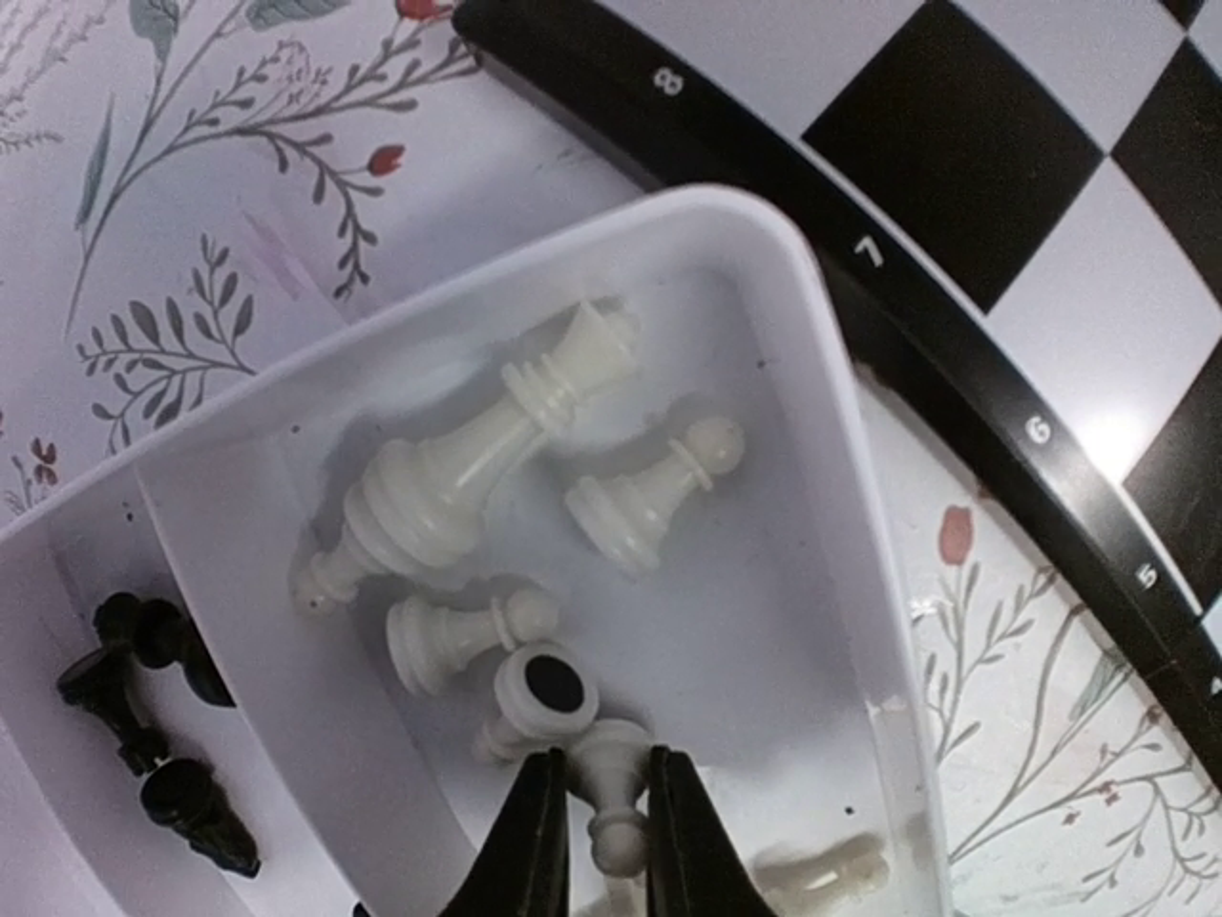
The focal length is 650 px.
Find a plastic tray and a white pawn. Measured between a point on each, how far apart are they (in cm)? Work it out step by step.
Plastic tray: at (760, 654), depth ≈ 9.7 cm
White pawn: at (625, 511), depth ≈ 8.4 cm
Gap across the image ≈ 3.2 cm
Depth gap = 9.7 - 8.4 = 1.3 cm
Distance = √(gap across the image² + depth gap²) = √(3.2² + 1.3²) = 3.5 cm
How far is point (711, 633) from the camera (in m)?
0.097
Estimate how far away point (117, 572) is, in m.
0.110
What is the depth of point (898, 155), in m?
0.068
